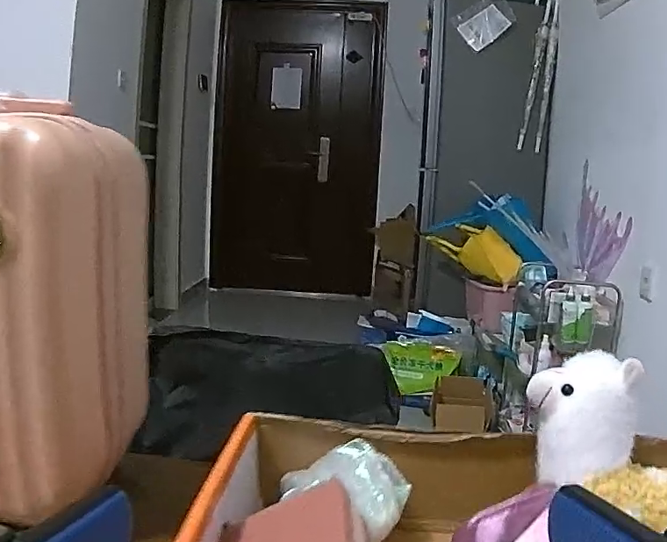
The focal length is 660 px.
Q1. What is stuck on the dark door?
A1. A sheet of white paper.

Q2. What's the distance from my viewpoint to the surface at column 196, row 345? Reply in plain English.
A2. Roughly 1.195 metres from the viewpoint.

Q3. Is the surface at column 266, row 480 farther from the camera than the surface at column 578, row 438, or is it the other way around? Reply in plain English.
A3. The surface at column 266, row 480 is further away.

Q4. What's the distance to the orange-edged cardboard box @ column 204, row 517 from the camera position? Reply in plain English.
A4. 0.260 metres.

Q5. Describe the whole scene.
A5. In the foreground are a pink suitcase on the left and an open, orange-edged cardboard box with a white alpaca-like plush and a few other things in it. Behind them are a large black covering, bags, small boxes and a rack of assorted items. At the back are a dark brown door with a paper on it and a tall grey cabinet or fridge.

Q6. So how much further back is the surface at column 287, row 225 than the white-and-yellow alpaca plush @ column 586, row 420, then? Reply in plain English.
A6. 4.389 metres.

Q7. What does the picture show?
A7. A cluttered home entryway with a dark front door, seen past a pink suitcase and an open cardboard box holding a white plush toy and other items.

